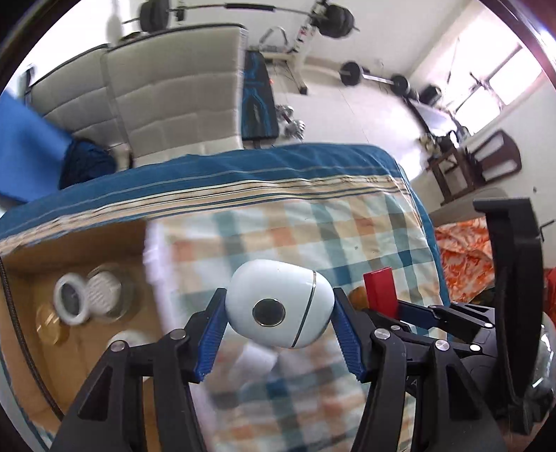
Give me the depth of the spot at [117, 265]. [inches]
9.7

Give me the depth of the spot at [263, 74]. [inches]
49.1

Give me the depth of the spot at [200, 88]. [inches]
19.8

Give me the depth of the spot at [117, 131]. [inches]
22.3

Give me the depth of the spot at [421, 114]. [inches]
75.5

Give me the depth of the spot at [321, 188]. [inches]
13.7

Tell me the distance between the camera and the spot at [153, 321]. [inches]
9.3

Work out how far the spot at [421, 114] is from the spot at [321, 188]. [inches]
103.5

